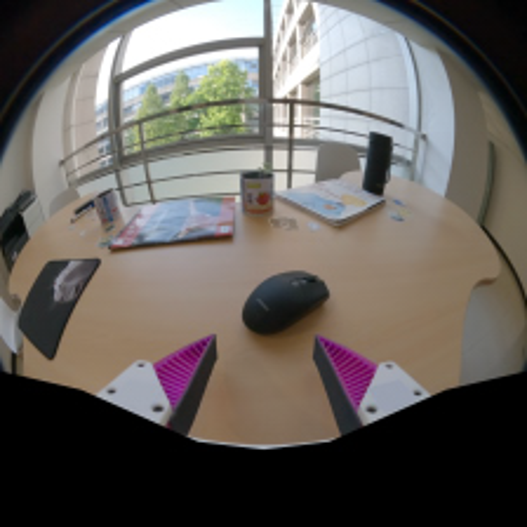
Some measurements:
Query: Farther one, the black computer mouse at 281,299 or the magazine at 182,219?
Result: The magazine
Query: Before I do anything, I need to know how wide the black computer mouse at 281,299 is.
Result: Roughly 5.5 centimetres
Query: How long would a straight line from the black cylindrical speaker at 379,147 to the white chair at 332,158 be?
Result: Roughly 77.9 centimetres
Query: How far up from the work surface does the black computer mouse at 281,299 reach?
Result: Roughly 3.7 centimetres
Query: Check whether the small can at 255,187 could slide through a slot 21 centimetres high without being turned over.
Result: Yes
